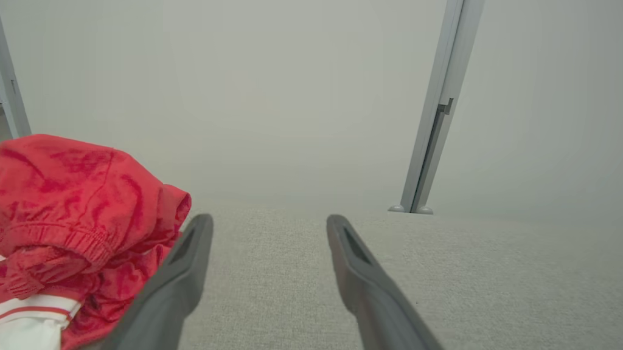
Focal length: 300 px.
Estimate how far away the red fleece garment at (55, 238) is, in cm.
22.9
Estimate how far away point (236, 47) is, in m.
0.626
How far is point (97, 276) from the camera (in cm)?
23.7
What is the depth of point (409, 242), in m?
0.364
